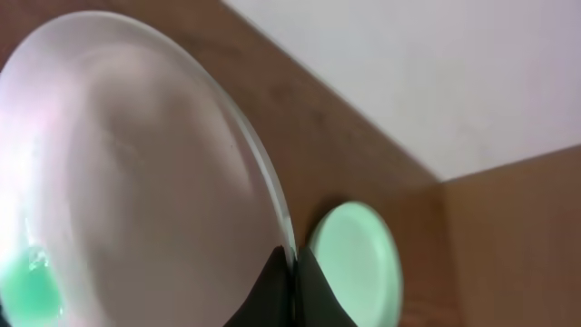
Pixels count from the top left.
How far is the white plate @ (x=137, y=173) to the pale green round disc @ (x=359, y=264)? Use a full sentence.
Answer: distance from the white plate @ (x=137, y=173) to the pale green round disc @ (x=359, y=264) is roughly 0.367 meters
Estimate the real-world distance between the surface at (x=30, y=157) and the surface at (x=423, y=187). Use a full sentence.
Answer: The surface at (x=30, y=157) and the surface at (x=423, y=187) sit about 0.690 meters from each other.
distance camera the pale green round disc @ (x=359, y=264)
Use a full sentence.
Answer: The z-distance from the camera to the pale green round disc @ (x=359, y=264) is 0.416 meters.
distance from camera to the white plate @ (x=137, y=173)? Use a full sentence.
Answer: From the look of it, the white plate @ (x=137, y=173) is 0.118 meters from the camera.
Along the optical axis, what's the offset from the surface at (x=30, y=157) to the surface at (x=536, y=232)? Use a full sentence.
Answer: Depth-wise, the surface at (x=536, y=232) exceeds the surface at (x=30, y=157) by 0.441 meters.
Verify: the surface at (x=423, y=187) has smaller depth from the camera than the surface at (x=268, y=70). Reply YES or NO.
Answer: NO
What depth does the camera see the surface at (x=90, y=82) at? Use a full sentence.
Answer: The camera sees the surface at (x=90, y=82) at a depth of 0.116 meters.
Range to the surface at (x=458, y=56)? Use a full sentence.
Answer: The surface at (x=458, y=56) has a depth from the camera of 0.427 meters.
